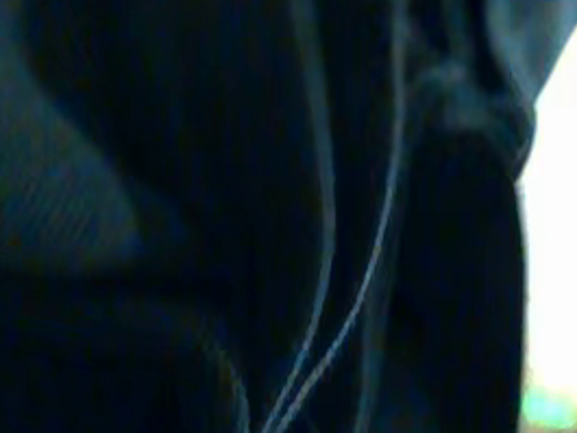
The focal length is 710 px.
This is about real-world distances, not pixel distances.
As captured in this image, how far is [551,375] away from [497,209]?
0.254 metres

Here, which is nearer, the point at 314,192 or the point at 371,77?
the point at 314,192

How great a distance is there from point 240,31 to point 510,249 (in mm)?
72

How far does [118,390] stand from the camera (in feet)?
0.346

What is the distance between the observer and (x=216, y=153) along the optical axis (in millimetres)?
117

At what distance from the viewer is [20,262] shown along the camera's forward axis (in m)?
0.106

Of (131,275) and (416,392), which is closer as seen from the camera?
(131,275)

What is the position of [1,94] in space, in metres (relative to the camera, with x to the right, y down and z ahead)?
(-0.045, -0.019, 0.106)

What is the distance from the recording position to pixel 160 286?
0.113m

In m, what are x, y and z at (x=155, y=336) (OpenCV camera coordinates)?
(-0.019, 0.017, 0.103)

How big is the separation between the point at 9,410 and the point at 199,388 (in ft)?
0.120

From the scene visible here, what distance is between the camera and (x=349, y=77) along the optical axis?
0.136 metres

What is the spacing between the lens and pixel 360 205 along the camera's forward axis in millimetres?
130

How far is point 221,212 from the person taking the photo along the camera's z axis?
11.7 centimetres

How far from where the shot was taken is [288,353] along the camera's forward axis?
10.6 centimetres

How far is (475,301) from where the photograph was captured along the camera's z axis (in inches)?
5.85

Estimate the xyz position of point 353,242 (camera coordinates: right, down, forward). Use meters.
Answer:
(0.011, 0.004, 0.127)

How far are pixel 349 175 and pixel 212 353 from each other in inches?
1.79

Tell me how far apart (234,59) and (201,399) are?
0.058m

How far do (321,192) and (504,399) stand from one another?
63 millimetres

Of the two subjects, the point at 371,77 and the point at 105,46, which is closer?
the point at 105,46
